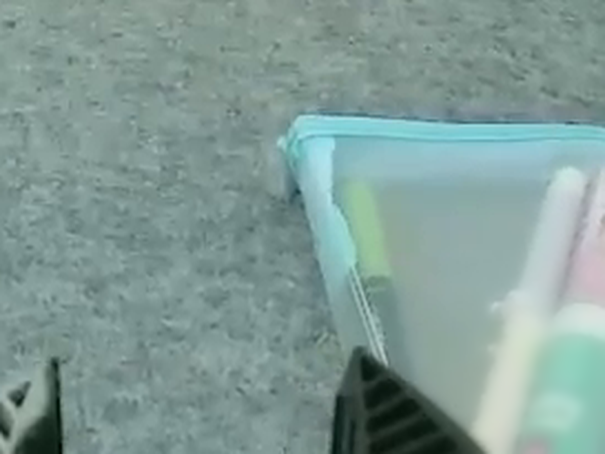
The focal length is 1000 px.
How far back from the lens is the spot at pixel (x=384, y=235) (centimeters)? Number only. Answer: 29
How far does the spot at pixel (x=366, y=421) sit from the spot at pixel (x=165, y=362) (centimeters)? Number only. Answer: 14
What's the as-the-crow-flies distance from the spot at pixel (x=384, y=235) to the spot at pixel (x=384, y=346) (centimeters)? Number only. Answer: 4
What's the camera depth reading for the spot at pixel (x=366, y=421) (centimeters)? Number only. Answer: 12
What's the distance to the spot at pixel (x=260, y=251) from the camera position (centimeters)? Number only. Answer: 28
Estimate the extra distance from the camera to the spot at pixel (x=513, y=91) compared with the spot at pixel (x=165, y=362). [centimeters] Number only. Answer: 8
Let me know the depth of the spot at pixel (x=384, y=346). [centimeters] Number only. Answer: 26
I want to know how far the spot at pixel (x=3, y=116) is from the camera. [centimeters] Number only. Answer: 29
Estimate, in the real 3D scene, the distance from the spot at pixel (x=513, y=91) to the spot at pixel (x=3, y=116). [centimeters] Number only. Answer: 16
